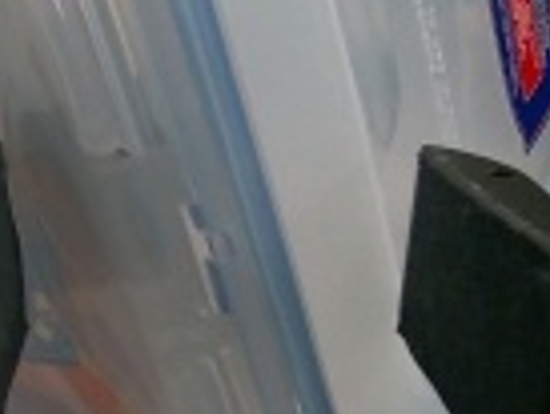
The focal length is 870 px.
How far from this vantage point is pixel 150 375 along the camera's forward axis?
0.111 meters

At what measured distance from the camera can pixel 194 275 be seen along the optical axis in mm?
99

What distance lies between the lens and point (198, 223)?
96 mm

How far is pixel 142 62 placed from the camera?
92 mm

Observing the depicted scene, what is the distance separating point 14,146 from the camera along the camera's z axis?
106mm

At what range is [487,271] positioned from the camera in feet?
0.309

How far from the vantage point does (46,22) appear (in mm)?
94

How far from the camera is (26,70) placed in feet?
0.324
